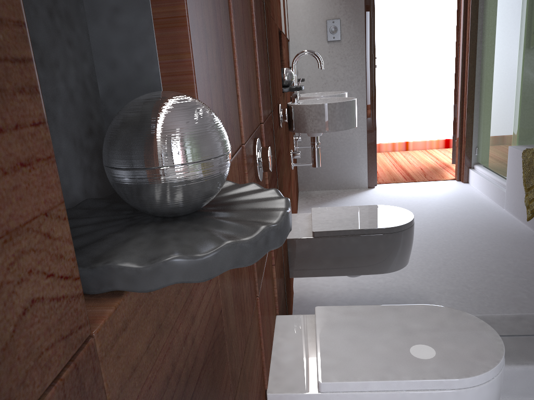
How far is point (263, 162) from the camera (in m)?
1.013
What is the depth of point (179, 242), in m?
0.390
